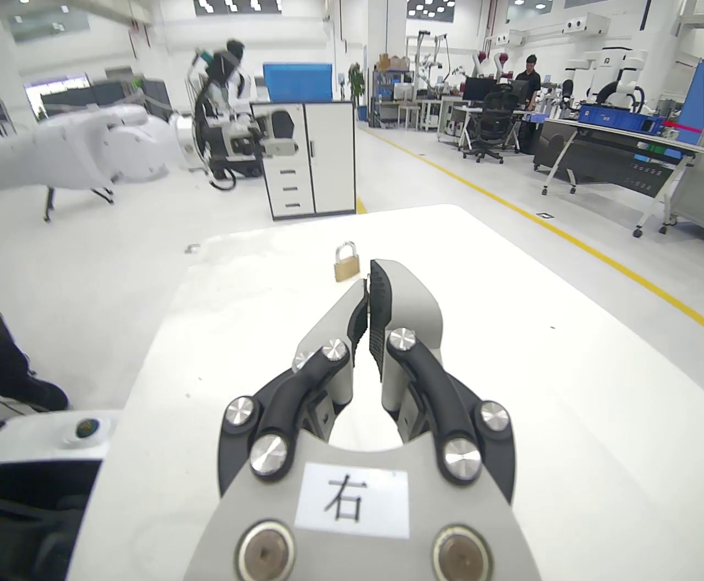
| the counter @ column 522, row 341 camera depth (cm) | 30.3 |
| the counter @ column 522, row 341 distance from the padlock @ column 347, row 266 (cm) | 25.3 |
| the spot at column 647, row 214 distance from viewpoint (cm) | 192.8 |
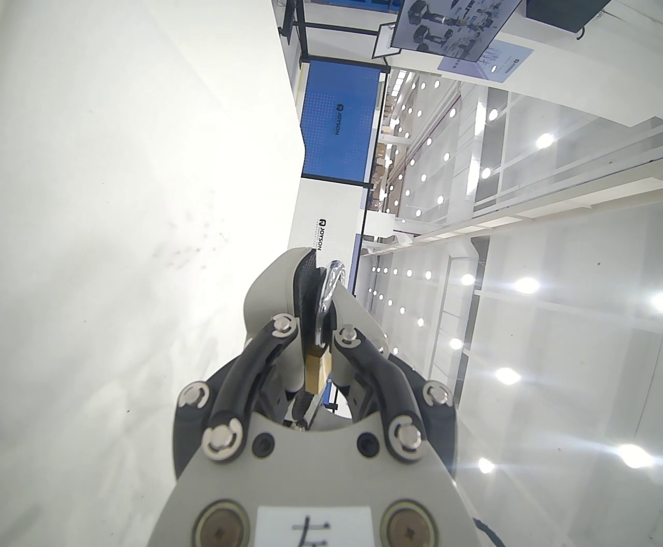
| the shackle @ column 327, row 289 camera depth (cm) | 11.6 |
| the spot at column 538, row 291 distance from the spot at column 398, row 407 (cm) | 520.1 |
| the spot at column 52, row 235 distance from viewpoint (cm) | 9.5 |
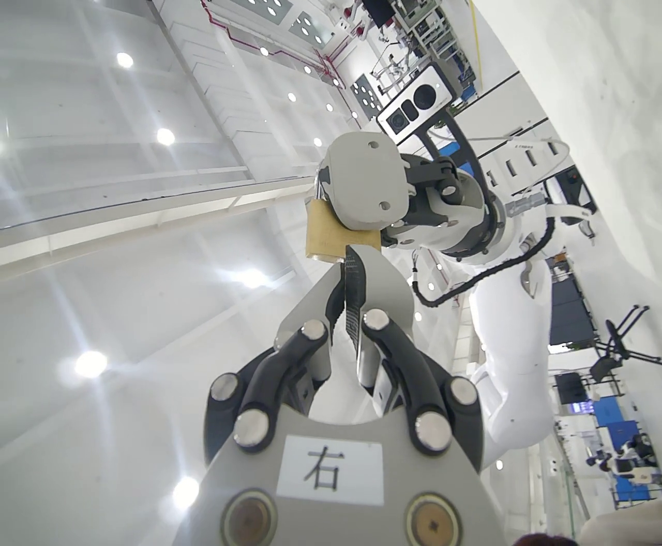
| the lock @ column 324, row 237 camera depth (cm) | 14.5 |
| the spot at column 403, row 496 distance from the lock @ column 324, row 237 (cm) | 11.7 |
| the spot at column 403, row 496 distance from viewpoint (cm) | 5.0 |
